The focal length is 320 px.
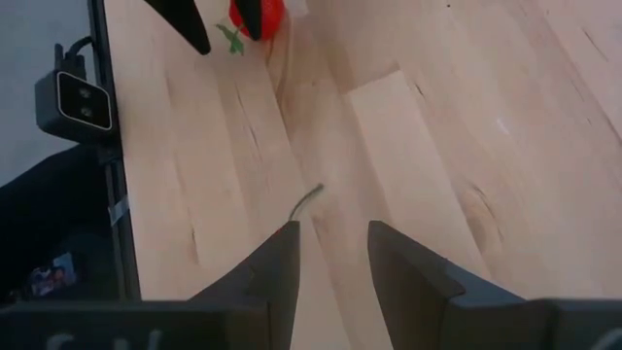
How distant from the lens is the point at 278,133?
24.1 centimetres

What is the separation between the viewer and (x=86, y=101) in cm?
26.6

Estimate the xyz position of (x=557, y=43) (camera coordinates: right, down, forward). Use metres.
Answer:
(0.157, -0.085, 0.197)

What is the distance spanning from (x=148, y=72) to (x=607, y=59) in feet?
1.144

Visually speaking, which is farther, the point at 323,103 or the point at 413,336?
the point at 323,103

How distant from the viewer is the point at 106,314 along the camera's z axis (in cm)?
3.4

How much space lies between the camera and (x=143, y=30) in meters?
0.307

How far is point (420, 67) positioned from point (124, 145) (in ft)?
0.848

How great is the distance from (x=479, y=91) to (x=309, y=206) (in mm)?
137

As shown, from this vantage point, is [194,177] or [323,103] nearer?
[323,103]

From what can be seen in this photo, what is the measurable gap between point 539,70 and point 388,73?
0.094 m

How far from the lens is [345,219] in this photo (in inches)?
8.50

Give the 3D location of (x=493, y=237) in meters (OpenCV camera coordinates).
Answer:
(0.111, 0.036, 0.189)

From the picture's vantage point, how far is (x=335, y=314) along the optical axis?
20.7cm

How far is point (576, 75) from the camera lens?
19.1 centimetres

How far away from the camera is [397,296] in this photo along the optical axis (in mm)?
81

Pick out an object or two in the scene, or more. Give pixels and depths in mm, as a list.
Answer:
- thin green stem [318,188]: 225 mm

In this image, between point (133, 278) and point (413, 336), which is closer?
point (413, 336)
